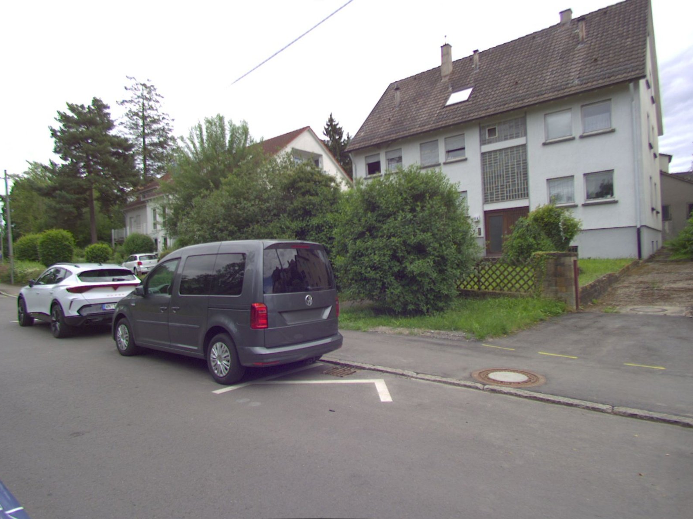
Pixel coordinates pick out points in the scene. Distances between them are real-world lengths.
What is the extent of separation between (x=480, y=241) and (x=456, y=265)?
1.71 m

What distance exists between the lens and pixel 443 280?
939 centimetres

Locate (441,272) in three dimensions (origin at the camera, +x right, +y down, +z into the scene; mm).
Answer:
(2013, 262, 9400)

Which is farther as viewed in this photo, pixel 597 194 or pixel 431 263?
pixel 597 194

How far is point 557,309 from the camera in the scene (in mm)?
9538

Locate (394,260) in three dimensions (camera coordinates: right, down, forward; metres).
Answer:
(1.00, 0.02, 9.18)

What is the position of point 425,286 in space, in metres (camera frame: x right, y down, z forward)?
(1.69, 0.56, 9.35)

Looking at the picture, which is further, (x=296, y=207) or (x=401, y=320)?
(x=296, y=207)

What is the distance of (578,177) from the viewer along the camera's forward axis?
18.8 m

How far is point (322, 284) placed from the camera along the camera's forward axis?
562 cm

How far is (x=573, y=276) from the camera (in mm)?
10115

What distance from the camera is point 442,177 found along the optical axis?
32.0ft

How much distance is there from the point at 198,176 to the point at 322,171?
17.8m

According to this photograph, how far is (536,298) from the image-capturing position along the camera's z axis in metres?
9.72

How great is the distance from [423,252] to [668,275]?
837 cm

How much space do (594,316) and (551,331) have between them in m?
1.89

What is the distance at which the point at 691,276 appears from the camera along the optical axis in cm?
1258

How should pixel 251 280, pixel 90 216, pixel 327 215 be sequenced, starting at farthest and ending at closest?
1. pixel 90 216
2. pixel 327 215
3. pixel 251 280

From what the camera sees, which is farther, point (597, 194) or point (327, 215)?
point (597, 194)

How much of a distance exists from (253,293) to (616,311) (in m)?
8.06

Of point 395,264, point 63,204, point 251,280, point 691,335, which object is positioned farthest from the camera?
point 63,204

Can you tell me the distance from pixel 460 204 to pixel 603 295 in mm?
4458

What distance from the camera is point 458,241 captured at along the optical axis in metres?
10.1
